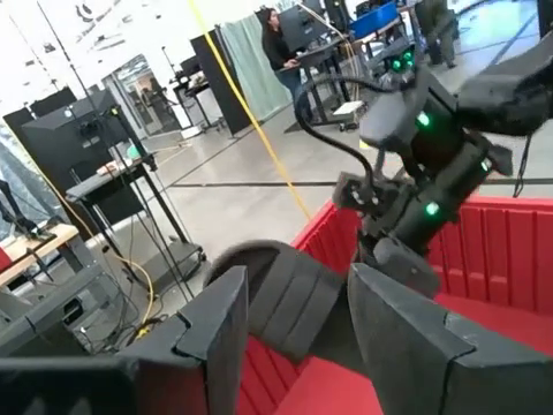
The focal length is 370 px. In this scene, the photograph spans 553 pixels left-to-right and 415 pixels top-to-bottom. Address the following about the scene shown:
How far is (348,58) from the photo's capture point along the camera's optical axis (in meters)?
4.88

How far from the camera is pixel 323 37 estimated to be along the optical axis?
468.3 cm

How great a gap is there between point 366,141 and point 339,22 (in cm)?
494.4

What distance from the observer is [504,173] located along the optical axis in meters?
0.37

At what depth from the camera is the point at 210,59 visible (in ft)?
19.74

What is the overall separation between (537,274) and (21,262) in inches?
96.87

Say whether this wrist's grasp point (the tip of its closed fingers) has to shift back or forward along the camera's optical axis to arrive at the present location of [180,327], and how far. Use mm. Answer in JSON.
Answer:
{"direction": "back", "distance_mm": 43}

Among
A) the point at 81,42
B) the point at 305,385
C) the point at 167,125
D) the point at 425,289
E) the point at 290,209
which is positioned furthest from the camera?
the point at 167,125

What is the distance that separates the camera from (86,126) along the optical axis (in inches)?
97.96

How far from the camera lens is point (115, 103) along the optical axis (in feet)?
8.28

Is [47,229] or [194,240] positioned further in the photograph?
[194,240]

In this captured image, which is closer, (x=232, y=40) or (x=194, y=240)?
(x=194, y=240)

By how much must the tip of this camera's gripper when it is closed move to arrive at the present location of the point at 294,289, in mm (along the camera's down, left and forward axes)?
(65, -12, 274)

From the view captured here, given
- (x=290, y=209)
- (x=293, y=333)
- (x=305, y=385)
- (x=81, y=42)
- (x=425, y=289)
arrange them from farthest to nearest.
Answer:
(x=81, y=42), (x=290, y=209), (x=305, y=385), (x=293, y=333), (x=425, y=289)

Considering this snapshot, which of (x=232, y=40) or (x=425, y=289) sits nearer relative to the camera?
(x=425, y=289)

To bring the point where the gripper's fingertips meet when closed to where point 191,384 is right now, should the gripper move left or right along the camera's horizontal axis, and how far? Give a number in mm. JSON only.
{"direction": "left", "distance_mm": 18}

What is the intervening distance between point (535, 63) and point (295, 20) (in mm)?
4622

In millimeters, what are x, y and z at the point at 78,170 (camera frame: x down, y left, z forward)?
(-271, 1437, 2639)

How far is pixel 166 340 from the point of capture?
0.06m

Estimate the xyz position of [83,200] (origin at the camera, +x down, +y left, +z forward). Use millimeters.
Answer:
(-53, 1393, 2621)

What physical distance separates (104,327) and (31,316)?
511mm

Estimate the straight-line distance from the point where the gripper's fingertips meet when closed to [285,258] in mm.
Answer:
285

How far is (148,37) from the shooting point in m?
5.92

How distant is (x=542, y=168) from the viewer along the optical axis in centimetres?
254.2

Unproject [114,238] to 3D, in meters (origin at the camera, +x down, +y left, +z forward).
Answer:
(0.270, 1.428, 3.215)

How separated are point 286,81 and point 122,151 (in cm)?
299.1

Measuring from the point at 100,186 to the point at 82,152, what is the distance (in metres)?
0.27
